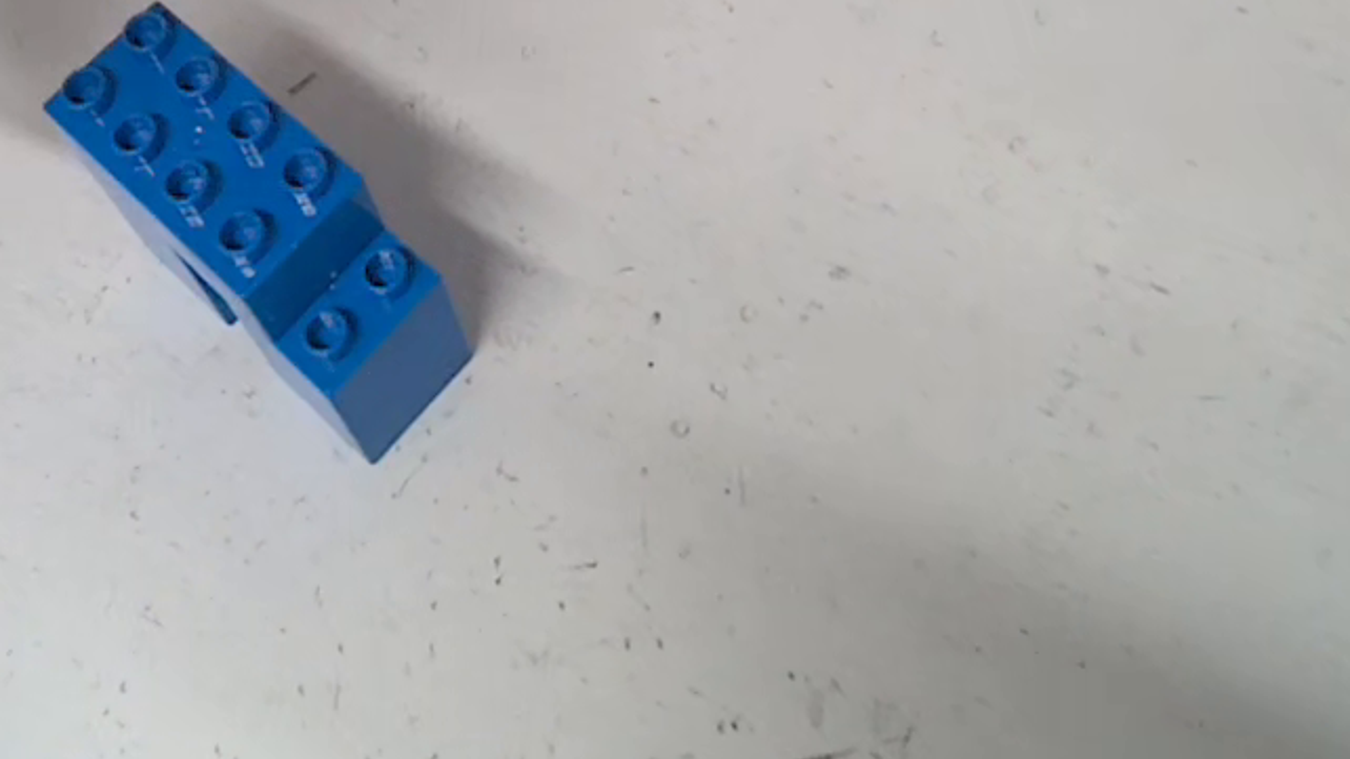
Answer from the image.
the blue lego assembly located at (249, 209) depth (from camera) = 26.7 cm
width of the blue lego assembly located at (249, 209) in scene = 3.4 cm
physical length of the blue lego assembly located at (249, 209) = 9.4 cm
